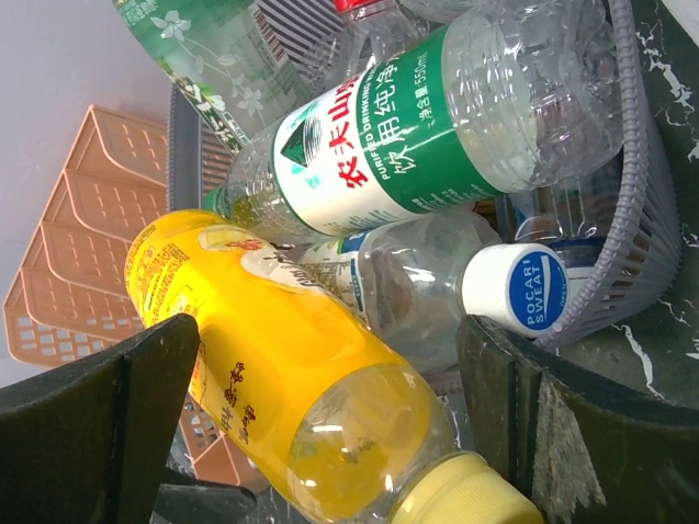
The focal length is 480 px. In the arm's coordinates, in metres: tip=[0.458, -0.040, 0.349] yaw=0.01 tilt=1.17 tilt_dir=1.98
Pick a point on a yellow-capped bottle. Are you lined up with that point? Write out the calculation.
Yellow-capped bottle: at (315, 397)
Where the gripper would land if it went straight down: (326, 322)
Offset right in the image ≈ 0.017 m (measured parallel to the ground, though from here the point appears left of the landing spot)
Offset up in the image ≈ -0.019 m
Image right, in the arm's axes = (cos(yaw), sin(yaw)) = (cos(0.01), sin(0.01)) = (1.000, 0.010)
Image up, in the arm's axes = (-sin(yaw), cos(yaw)) = (-0.010, 1.000)
Move = offset right × image right + offset up × image up = 0.017 × (1.000, 0.010) + (-0.019) × (-0.010, 1.000) = (0.017, -0.019) m
New position = tip + move = (0.458, -0.040) + (0.017, -0.019) = (0.475, -0.059) m
Length of the move = √(0.017² + (-0.019)²) = 0.025 m
Lined up (within 0.02 m)? 0.025 ≥ 0.02, so no
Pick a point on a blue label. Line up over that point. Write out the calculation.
Blue label: at (538, 285)
Where the gripper would land if it went straight down: (326, 322)
Offset right in the image ≈ 0.051 m
Offset up in the image ≈ 0.011 m
Image right, in the arm's axes = (cos(yaw), sin(yaw)) = (cos(0.01), sin(0.01)) = (1.000, 0.010)
Image up, in the arm's axes = (-sin(yaw), cos(yaw)) = (-0.010, 1.000)
Move = offset right × image right + offset up × image up = 0.051 × (1.000, 0.010) + 0.011 × (-0.010, 1.000) = (0.051, 0.012) m
New position = tip + move = (0.458, -0.040) + (0.051, 0.012) = (0.509, -0.028) m
Length of the move = √(0.051² + 0.012²) = 0.052 m
Lined up before the move (within 0.02 m)? 0.052 ≥ 0.02, so no
